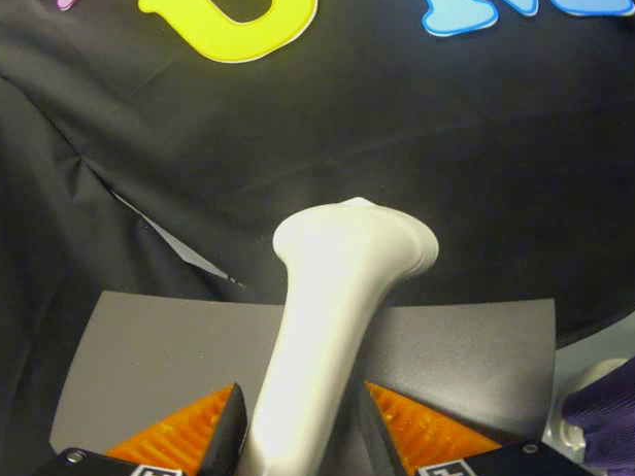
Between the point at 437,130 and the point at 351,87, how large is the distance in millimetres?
159

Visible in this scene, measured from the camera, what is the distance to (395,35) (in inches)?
15.54

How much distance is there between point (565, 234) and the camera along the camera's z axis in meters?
0.503

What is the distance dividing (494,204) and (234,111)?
51.0 cm

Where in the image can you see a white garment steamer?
(338, 276)

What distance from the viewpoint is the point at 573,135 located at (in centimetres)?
37.4

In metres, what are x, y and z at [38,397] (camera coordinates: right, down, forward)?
(-0.803, 0.527, 0.614)

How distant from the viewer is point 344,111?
0.533 m

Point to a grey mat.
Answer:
[142, 349]

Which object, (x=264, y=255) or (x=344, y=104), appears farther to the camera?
(x=264, y=255)

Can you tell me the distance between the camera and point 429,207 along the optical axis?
56.5cm

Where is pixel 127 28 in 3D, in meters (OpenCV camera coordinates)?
(-0.359, -0.477, 0.453)

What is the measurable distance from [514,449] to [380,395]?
0.214 ft

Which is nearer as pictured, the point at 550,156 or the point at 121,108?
the point at 550,156

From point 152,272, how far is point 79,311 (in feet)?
0.850

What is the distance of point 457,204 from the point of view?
21.37 inches

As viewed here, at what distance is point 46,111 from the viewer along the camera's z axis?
1.970ft

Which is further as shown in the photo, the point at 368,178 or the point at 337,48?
the point at 368,178

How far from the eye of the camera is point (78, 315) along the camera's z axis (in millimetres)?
751
